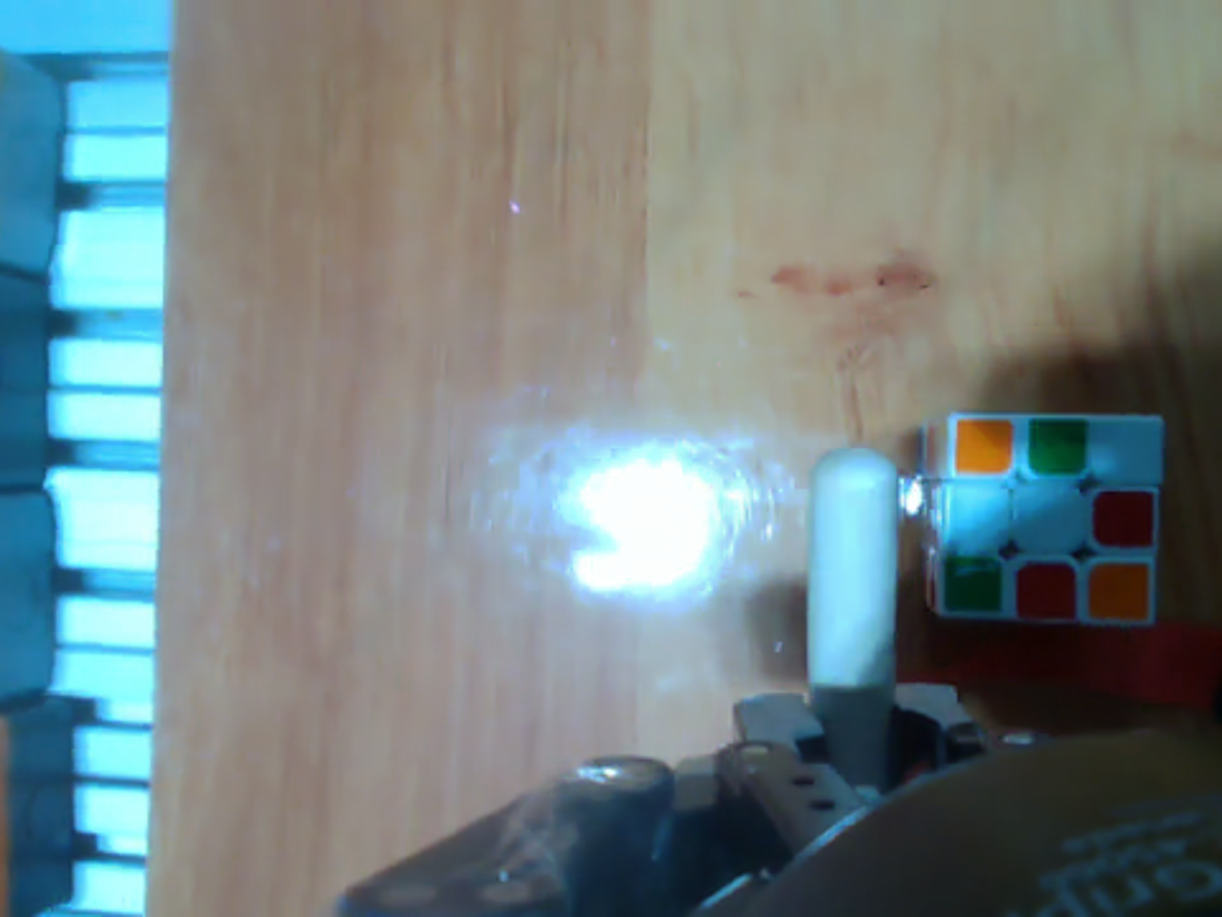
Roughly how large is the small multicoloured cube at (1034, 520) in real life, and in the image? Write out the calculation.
Actual span ≈ 5.7 cm
Edges: (930, 520), (1157, 520)
Span in pixels = 1157 - 930 = 227 px
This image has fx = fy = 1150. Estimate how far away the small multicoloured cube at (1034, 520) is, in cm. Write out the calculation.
Depth = focal length * actual span / span in pixels = 1150 * 5.7 / 227 = 28.9 cm
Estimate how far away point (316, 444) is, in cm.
38.7
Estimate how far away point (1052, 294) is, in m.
0.359
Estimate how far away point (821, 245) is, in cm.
36.8
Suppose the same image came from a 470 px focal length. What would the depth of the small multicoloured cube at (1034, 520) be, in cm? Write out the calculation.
Depth = focal length * actual span / span in pixels = 470 * 5.7 / 227 = 11.8 cm
